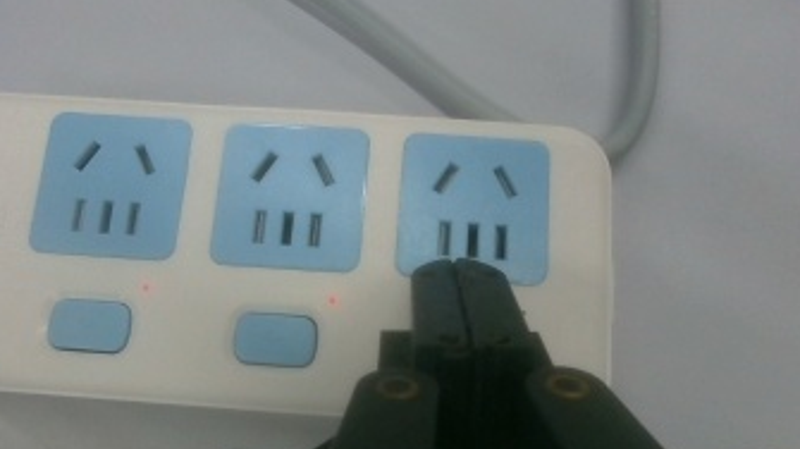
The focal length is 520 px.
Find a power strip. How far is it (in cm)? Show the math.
Pixel: (163, 251)
Edges: (248, 407), (265, 111)
Size in pixels = sqrt((265 - 248)**2 + (407 - 111)**2) = 296 px
Real size ~ 6.9 cm
Depth = focal length * real size / size in pixels = 520 * 6.9 / 296 = 12.1 cm
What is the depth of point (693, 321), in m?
0.148
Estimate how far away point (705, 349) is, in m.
0.147
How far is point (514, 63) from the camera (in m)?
0.160
